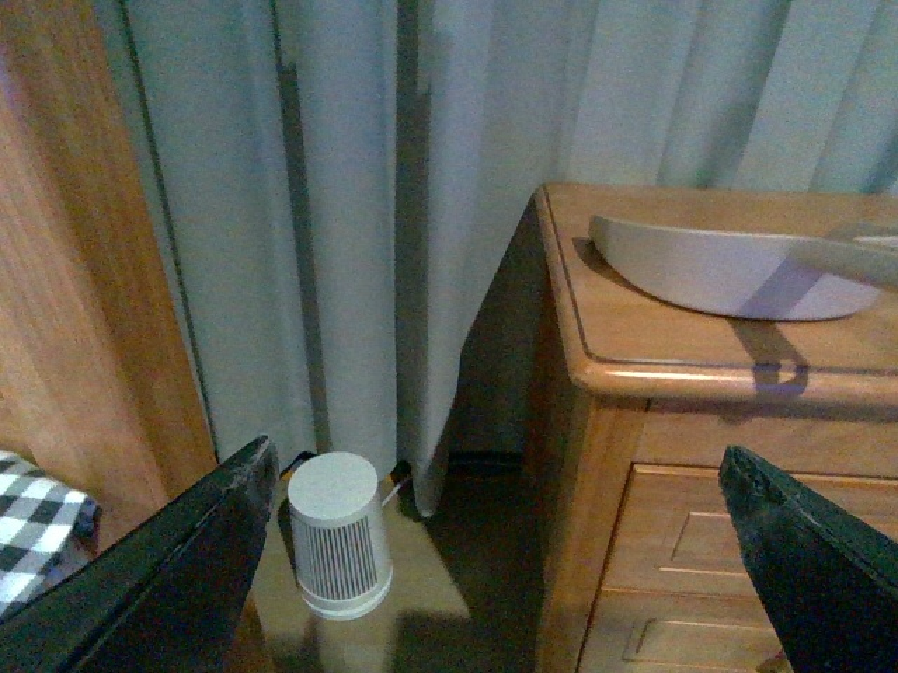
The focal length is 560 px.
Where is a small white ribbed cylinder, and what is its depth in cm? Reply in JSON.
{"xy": [337, 533], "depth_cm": 73.2}
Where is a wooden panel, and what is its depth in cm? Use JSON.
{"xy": [72, 281], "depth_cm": 23.6}
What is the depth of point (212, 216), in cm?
65.6
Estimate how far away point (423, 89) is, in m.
0.59
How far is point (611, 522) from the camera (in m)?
0.45
